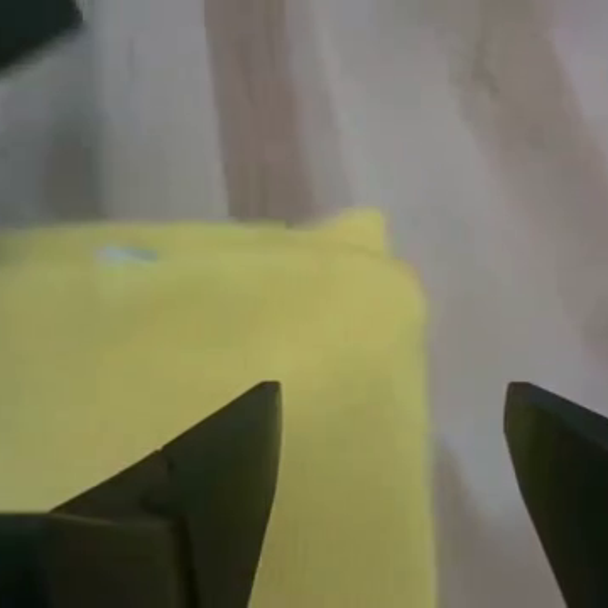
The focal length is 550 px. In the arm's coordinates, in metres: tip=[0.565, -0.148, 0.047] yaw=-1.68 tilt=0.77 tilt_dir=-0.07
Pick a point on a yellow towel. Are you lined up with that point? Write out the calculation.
Yellow towel: at (97, 336)
Spot straight below the gripper: (385, 441)
Error right in the image ≈ -0.078 m
Error up in the image ≈ 0.026 m
Image right, in the arm's axes = (cos(yaw), sin(yaw)) = (cos(-1.68), sin(-1.68)) = (-0.109, -0.994)
Image up, in the arm's axes = (-sin(yaw), cos(yaw)) = (0.994, -0.109)
Move = error right · image right + error up · image up = -0.078 · (-0.109, -0.994) + 0.026 · (0.994, -0.109) = (0.034, 0.075) m
New position = tip + move = (0.565, -0.148) + (0.034, 0.075) = (0.599, -0.073) m
Length of the move = √(0.034² + 0.075²) = 0.082 m
Lined up (within 0.02 m)? 0.082 ≥ 0.02, so no
